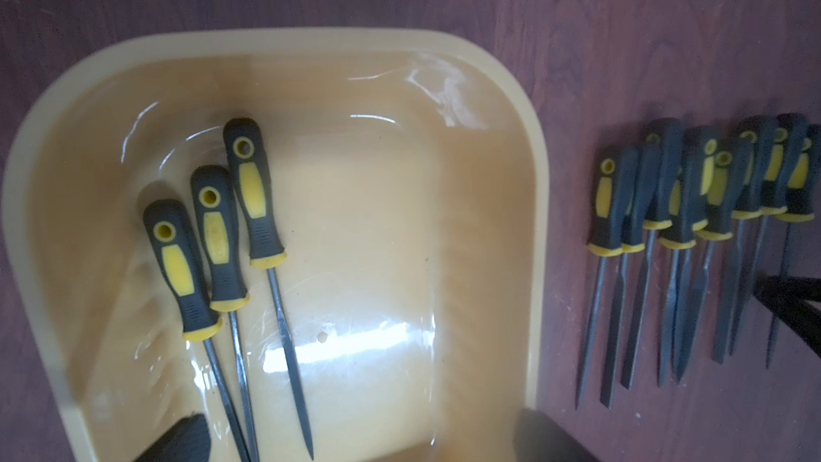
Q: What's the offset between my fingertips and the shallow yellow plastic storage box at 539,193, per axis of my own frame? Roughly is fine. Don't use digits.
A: Right by six centimetres, up by five centimetres and forward by five centimetres
